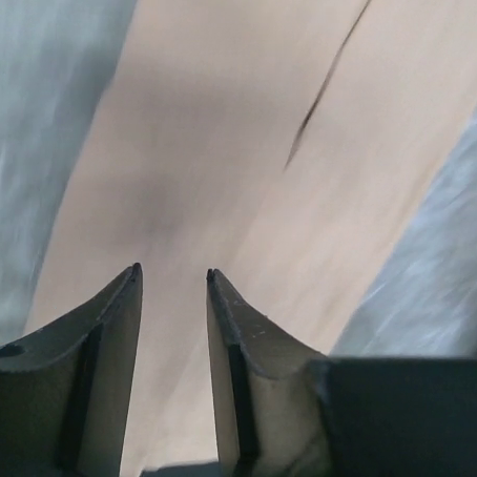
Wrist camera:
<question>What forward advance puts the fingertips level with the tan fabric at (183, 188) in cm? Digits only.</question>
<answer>7</answer>
